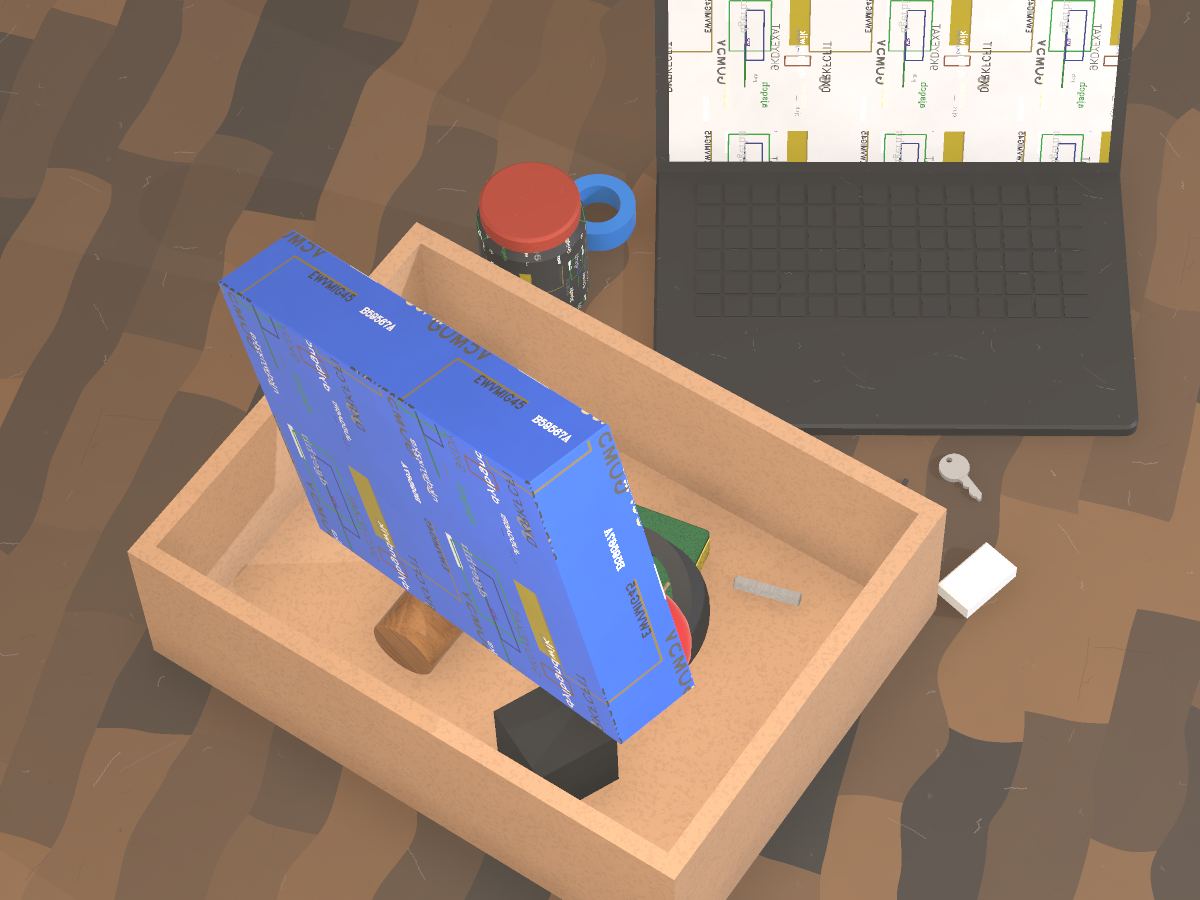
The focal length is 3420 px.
**Question:** the camera and the block near (976,580) more than 1.3m apart?
**Answer:** Yes.

**Question:** Which one is more in the foreground, the box near (462,482) or the spot at pixel (90,417)?
**Answer:** The box near (462,482).

**Question:** From where this photo was taken, how far away is the key near (958,473)?
**Answer:** Around 2.2m.

**Question:** Has the spot at pixel (234,145) got more than 6m of space between it and the camera?
**Answer:** No.

**Question:** Please tell me the depth of the spot at pixel (810,564) as seen from the camera.
**Answer:** Around 2.2m.

**Question:** Calculate the distance from the box near (462,482) to the block near (976,580).
**Answer:** Around 0.4m.

